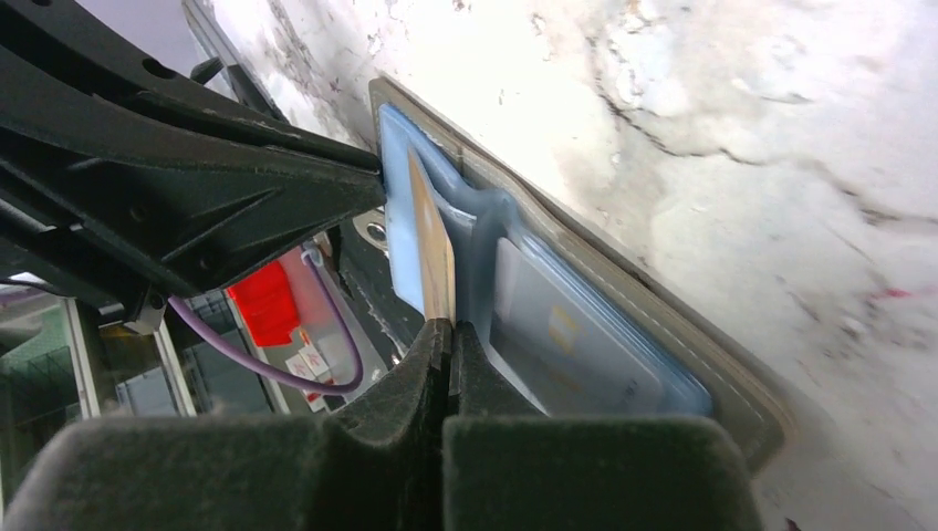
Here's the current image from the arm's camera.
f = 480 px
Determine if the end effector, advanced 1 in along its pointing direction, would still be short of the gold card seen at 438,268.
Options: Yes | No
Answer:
No
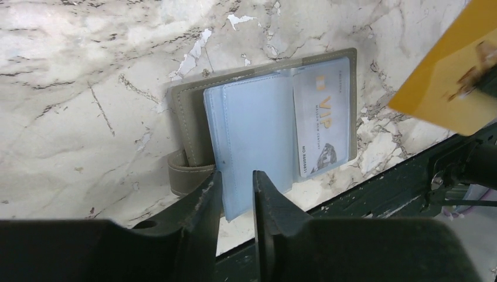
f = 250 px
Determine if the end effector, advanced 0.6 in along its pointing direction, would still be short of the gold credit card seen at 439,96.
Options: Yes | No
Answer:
Yes
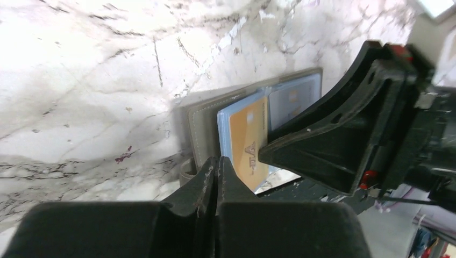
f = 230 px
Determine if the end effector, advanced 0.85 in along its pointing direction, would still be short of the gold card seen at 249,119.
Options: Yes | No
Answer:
Yes
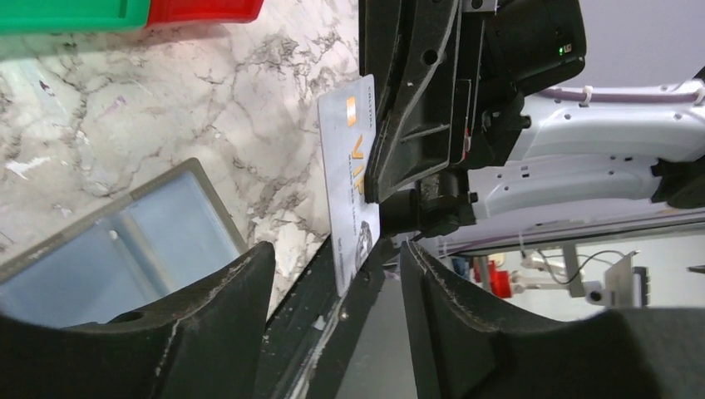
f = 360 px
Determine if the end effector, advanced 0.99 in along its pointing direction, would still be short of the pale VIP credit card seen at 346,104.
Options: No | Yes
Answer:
Yes
